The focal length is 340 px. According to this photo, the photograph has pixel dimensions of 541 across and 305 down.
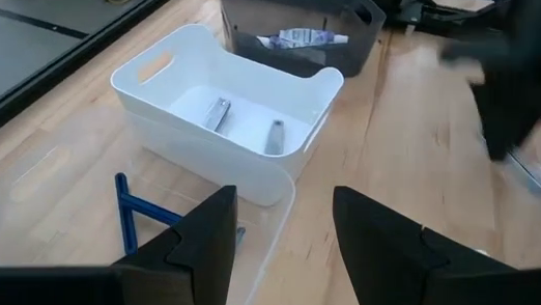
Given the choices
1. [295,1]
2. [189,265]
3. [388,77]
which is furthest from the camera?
[295,1]

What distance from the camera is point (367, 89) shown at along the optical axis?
0.444 metres

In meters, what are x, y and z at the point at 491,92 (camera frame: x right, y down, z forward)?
(0.197, -0.053, 0.304)

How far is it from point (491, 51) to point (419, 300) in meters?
0.257

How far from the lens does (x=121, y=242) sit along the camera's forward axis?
28.2 cm

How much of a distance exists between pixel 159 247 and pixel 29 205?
1.003 feet

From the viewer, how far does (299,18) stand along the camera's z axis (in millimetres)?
521

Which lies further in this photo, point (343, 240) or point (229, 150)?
point (229, 150)

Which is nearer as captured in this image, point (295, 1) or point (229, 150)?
point (229, 150)

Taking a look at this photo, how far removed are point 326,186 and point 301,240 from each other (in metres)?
0.066

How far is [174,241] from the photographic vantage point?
0.228ft

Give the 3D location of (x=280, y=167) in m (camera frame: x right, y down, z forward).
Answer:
(0.007, 0.011, 0.258)

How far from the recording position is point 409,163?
0.363 m

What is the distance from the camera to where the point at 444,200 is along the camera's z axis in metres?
0.333

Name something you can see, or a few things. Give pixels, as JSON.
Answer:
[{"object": "clear tray", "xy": [279, 227]}]

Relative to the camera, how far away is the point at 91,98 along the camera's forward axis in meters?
0.399

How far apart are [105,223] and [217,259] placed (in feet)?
0.833

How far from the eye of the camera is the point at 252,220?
0.305 m
